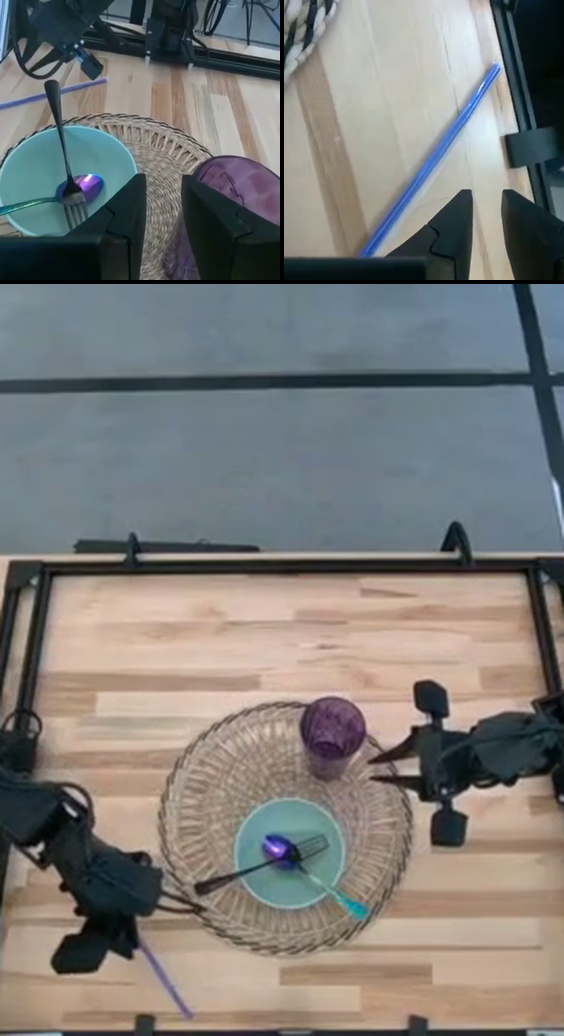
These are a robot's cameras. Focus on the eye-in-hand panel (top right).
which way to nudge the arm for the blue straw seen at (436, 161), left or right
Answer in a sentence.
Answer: From the hand's current position, the blue straw seen at (436, 161) is to the left.
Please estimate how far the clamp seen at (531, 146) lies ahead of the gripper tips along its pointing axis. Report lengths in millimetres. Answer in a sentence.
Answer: The axial distance from the jaws to the clamp seen at (531, 146) is 105 millimetres.
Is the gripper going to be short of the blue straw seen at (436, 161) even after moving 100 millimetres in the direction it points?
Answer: no
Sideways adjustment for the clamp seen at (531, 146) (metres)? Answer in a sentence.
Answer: The off-center distance of the clamp seen at (531, 146) from the gripper centerline is 0.041 metres to the right.
